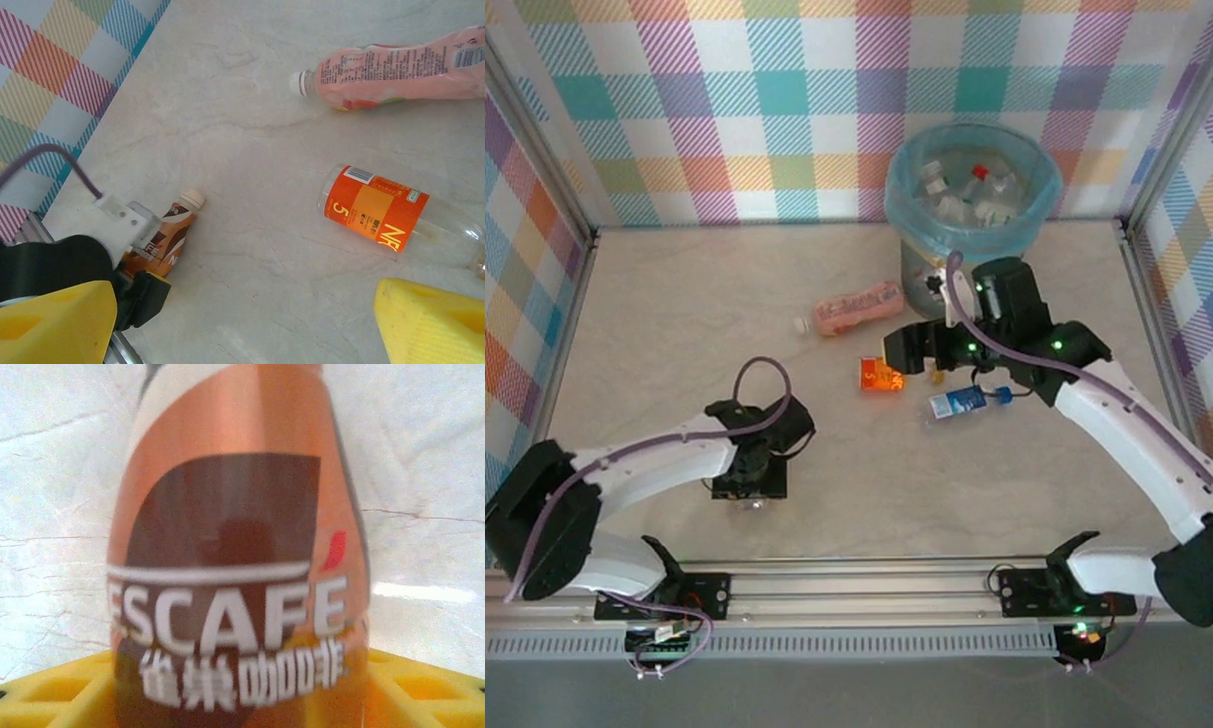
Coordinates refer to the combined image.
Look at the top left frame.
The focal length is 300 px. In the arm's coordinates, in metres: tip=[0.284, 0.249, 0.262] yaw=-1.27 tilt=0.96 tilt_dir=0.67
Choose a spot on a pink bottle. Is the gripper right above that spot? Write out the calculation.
Pink bottle: at (393, 68)
Going straight down, the gripper lands at: (358, 307)
Gap right in the picture ≈ 0.077 m
Gap up in the picture ≈ 0.215 m
Picture right, in the arm's axes = (cos(yaw), sin(yaw)) = (cos(-1.27), sin(-1.27)) = (0.296, -0.955)
Picture up, in the arm's axes = (-sin(yaw), cos(yaw)) = (0.955, 0.296)
Move = gap right · picture right + gap up · picture up = 0.077 · (0.296, -0.955) + 0.215 · (0.955, 0.296) = (0.228, -0.010) m
Goal = tip + move = (0.284, 0.249) + (0.228, -0.010) = (0.512, 0.239) m
Distance to move = √(0.228² + (-0.010)²) = 0.228 m
Lined up (within 0.02 m)? 0.228 ≥ 0.02, so no
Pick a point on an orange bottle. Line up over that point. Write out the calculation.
Orange bottle: at (375, 209)
Going straight down, the gripper lands at: (358, 307)
Gap right in the picture ≈ 0.035 m
Gap up in the picture ≈ 0.077 m
Picture right, in the arm's axes = (cos(yaw), sin(yaw)) = (cos(-1.27), sin(-1.27)) = (0.296, -0.955)
Picture up, in the arm's axes = (-sin(yaw), cos(yaw)) = (0.955, 0.296)
Move = gap right · picture right + gap up · picture up = 0.035 · (0.296, -0.955) + 0.077 · (0.955, 0.296) = (0.084, -0.011) m
Goal = tip + move = (0.284, 0.249) + (0.084, -0.011) = (0.368, 0.238) m
Distance to move = √(0.084² + (-0.011)²) = 0.085 m
Lined up already (within 0.02 m)? 0.085 ≥ 0.02, so no
